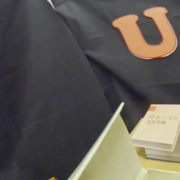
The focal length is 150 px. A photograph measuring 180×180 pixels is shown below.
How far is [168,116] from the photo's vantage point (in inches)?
21.97

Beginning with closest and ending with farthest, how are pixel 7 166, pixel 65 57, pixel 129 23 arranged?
1. pixel 7 166
2. pixel 129 23
3. pixel 65 57

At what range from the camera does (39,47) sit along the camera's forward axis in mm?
810

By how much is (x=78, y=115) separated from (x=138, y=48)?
57.6cm

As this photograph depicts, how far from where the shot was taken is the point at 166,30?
639 millimetres

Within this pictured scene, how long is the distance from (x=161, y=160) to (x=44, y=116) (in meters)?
0.635

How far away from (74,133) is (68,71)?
42.8 centimetres

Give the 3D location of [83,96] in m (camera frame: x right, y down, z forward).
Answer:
(-0.037, 0.042, 0.925)

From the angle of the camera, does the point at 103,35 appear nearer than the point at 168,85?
No

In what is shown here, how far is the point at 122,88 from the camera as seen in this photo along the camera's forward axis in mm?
967

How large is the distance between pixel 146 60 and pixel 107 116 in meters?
0.499

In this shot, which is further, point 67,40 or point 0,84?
point 67,40

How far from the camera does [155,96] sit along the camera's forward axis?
0.829m

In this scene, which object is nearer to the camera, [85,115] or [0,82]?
[0,82]

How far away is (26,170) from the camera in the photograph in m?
0.677

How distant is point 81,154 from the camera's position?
87.3 centimetres

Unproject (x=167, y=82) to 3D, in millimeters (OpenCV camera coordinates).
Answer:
(428, -67, 755)

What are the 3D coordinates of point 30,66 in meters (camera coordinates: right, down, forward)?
(-0.315, -0.160, 0.773)

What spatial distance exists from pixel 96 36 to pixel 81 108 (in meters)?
0.538

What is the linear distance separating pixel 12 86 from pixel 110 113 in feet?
2.175

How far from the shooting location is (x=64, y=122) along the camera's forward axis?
2.753 feet

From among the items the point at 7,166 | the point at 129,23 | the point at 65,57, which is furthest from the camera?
the point at 65,57

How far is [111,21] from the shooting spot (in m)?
0.818
